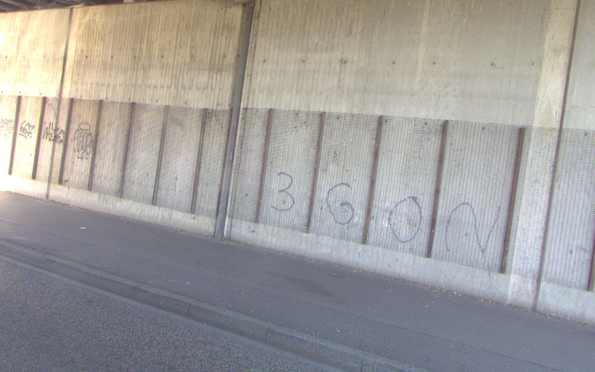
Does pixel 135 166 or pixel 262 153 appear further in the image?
pixel 135 166

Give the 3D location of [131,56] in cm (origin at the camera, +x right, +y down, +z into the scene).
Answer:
(-366, -275, 1147)

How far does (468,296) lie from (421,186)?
5.53 ft

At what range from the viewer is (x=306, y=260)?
875 cm

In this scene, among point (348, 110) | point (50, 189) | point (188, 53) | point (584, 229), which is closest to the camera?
point (584, 229)

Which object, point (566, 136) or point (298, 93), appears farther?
point (298, 93)

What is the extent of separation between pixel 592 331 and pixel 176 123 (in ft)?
26.0

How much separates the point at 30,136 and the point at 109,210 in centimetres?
352

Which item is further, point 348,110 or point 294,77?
point 294,77

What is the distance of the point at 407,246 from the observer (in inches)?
319

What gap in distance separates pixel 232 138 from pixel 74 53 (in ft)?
17.9

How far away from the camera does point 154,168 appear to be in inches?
429

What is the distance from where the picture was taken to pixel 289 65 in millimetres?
9372

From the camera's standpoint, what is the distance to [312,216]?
8.95 m

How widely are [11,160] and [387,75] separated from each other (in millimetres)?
10244

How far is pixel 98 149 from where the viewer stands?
1183 cm

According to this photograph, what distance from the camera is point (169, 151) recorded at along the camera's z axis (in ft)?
35.2

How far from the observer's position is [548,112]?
727cm

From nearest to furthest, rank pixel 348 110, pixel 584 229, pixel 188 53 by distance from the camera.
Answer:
pixel 584 229 < pixel 348 110 < pixel 188 53

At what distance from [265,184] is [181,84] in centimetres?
290

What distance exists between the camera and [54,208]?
11574 millimetres

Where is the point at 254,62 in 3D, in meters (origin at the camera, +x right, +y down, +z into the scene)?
(-0.79, -2.21, 9.76)

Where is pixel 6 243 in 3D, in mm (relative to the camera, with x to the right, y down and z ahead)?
(-4161, 788, 7437)
